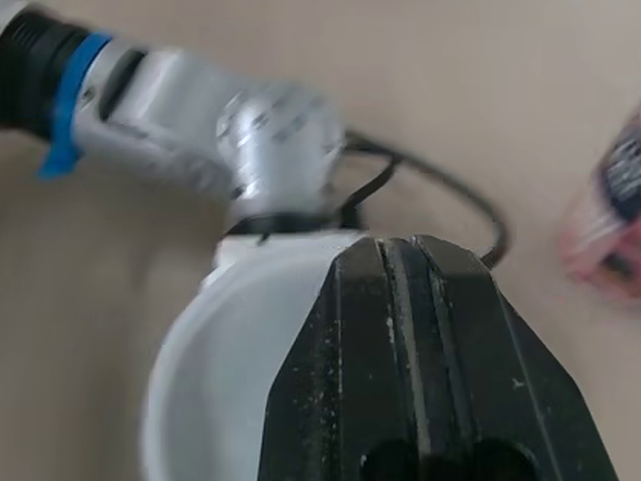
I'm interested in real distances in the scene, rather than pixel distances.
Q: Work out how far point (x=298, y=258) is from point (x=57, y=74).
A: 19 cm
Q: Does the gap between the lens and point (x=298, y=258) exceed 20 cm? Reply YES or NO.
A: NO
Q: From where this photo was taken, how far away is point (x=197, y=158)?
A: 26 cm
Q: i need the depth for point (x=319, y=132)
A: 25 cm
